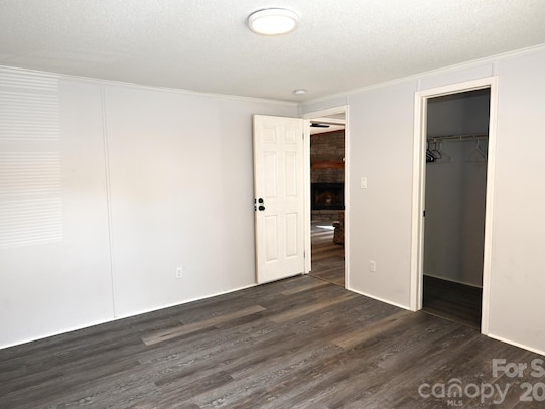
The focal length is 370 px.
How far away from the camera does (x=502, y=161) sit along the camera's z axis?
2.89m

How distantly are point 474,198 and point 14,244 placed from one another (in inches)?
183

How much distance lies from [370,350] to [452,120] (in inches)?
118

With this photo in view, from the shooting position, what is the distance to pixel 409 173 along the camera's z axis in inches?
140

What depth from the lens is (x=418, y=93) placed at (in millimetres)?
3413

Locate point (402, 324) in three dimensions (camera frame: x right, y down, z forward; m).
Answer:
(1.18, 1.09, 3.34)

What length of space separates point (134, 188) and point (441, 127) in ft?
12.0

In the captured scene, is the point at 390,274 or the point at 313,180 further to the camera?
the point at 313,180

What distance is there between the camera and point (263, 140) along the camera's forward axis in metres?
4.38

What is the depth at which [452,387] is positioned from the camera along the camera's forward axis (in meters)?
2.39

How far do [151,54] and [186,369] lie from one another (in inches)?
90.5

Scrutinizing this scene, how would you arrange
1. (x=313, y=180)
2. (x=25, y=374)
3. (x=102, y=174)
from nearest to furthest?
(x=25, y=374) → (x=102, y=174) → (x=313, y=180)

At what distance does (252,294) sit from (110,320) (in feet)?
4.93

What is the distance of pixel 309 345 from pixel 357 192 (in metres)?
1.81

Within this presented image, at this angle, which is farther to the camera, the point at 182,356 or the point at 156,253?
the point at 156,253

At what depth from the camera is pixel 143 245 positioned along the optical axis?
3.71 m

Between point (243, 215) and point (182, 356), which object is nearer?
point (182, 356)

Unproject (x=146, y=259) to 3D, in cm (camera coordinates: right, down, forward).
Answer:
(-128, 56, 374)

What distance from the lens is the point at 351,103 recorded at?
407 centimetres

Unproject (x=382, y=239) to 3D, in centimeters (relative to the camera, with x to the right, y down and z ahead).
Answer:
(116, 37, 389)

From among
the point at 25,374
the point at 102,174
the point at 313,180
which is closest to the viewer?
the point at 25,374

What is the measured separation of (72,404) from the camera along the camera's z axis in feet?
7.57

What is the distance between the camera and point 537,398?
7.46ft
